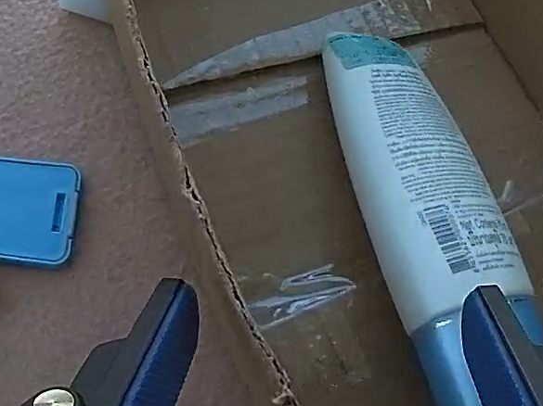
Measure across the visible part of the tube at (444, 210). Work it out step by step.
Actual size ≈ 4.6 cm
Opposite edges: (370, 240), (492, 192)
Apparent size = √((492 − 370)² + (240 − 192)²) = 131 px
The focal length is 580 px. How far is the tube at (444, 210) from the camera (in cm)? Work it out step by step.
Depth = focal length × actual size / apparent size = 580 × 4.6 / 131 = 20.4 cm
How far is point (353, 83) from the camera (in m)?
0.212
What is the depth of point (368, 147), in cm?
19.9
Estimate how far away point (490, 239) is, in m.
0.181
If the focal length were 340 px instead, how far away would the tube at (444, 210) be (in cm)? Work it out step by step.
Depth = focal length × actual size / apparent size = 340 × 4.6 / 131 = 11.9 cm
